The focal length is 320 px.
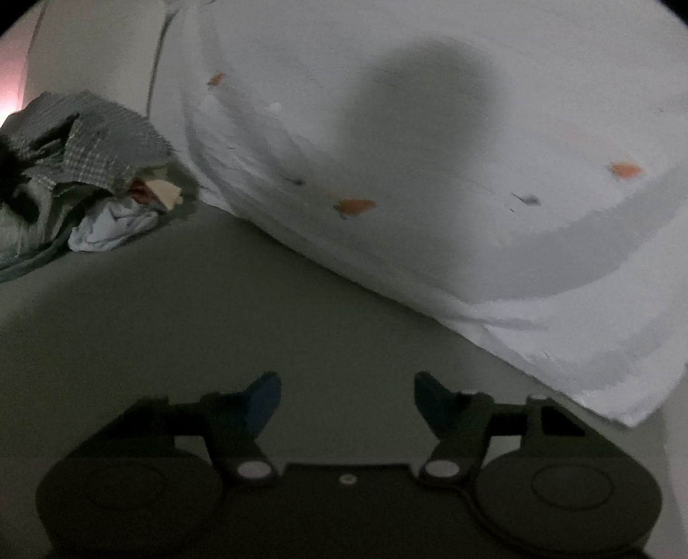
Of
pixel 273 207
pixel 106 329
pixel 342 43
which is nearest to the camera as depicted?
pixel 106 329

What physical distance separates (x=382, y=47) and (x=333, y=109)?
14.3 cm

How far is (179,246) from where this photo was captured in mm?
514

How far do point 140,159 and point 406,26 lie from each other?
0.509 meters

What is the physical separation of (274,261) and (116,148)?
1.184ft

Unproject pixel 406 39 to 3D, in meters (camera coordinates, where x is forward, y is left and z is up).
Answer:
(0.396, -0.092, 0.429)

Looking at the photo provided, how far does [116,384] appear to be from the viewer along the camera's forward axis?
265mm

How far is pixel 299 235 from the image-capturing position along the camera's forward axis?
612 millimetres

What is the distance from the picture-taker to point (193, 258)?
1.643 ft

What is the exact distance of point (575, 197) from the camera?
0.392 metres

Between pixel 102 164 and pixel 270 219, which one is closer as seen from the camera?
pixel 102 164

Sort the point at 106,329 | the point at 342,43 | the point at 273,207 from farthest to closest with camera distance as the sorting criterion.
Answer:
the point at 273,207, the point at 342,43, the point at 106,329

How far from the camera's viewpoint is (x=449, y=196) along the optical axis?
0.478 metres

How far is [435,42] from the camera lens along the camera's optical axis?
0.383 m

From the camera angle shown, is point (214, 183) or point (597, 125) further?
point (214, 183)

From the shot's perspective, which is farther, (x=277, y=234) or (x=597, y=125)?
(x=277, y=234)

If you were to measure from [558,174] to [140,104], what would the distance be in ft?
3.148

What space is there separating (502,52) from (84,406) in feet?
2.373

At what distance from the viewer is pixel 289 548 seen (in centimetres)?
3.7

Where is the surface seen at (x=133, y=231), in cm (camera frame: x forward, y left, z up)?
(45.7, 38.0, 11.9)

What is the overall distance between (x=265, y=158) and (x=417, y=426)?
21.07 inches

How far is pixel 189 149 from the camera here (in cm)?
63.9

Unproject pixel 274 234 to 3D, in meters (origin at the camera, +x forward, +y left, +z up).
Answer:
(0.637, 0.157, 0.133)
